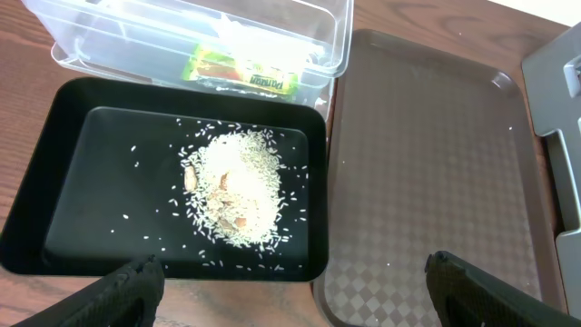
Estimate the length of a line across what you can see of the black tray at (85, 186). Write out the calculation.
Actual size ≈ 27.3 cm
Opposite edges: (25, 175), (325, 183)
Size in pixels = √((325 - 25)² + (183 - 175)²) = 300 px
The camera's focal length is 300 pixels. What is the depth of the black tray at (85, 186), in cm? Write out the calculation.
Depth = focal length × actual size / size in pixels = 300 × 27.3 / 300 = 27.3 cm
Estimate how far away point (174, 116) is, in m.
0.34
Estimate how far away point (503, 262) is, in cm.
35.7
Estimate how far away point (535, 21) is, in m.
0.56
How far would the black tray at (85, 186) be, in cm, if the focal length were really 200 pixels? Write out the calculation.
Depth = focal length × actual size / size in pixels = 200 × 27.3 / 300 = 18.2 cm
